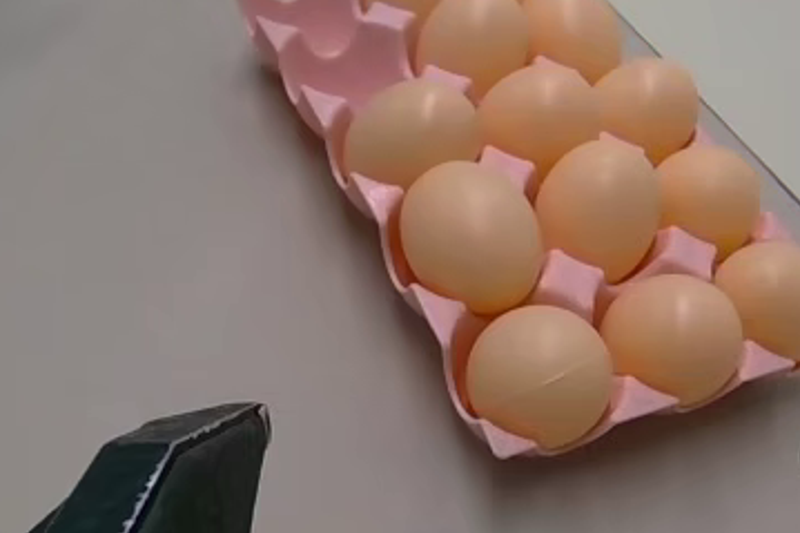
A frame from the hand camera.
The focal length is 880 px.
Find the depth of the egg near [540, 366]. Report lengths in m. 0.228 m
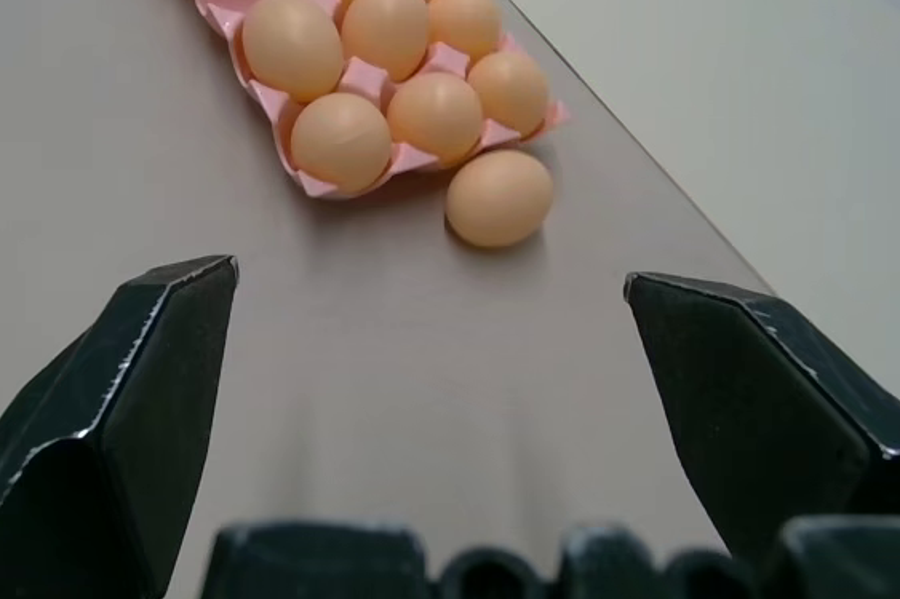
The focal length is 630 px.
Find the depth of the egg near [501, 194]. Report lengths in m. 0.253 m
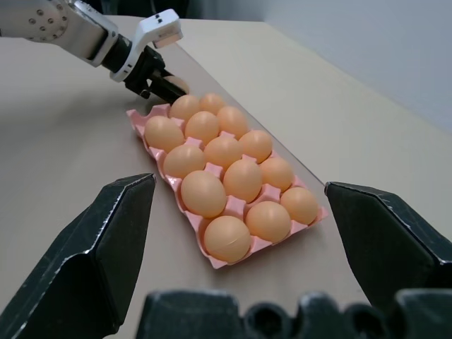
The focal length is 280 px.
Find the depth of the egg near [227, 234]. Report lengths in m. 0.229 m
